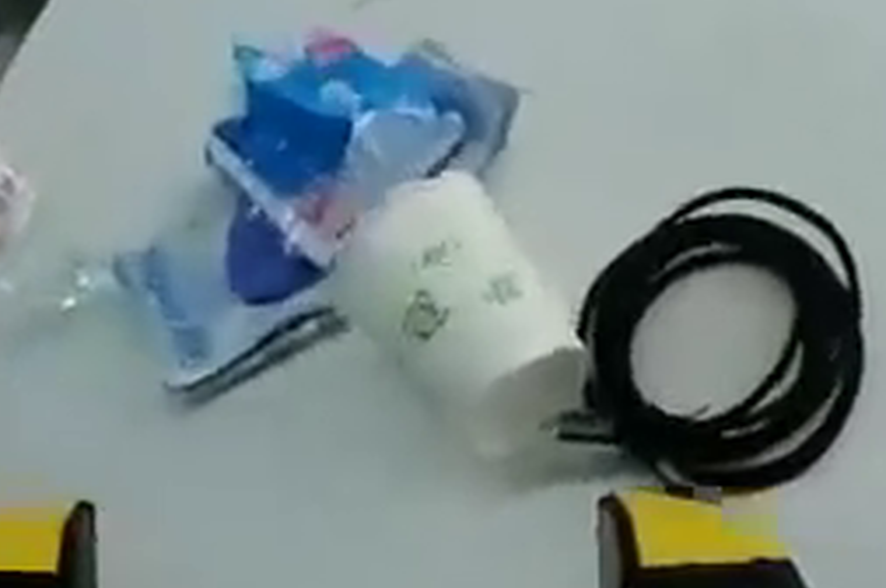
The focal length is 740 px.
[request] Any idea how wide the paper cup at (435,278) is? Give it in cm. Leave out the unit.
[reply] 5.5
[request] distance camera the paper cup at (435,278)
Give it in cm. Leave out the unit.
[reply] 24.3
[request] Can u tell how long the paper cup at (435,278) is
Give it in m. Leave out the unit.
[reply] 0.096
